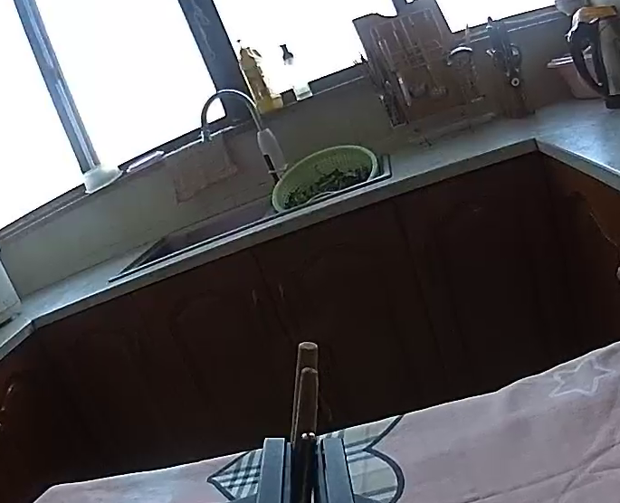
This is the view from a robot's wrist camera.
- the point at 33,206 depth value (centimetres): 220.8
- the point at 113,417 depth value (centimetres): 154.8
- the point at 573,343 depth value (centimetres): 128.7
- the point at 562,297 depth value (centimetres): 126.3
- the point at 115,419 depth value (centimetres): 155.0
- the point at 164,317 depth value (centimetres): 142.8
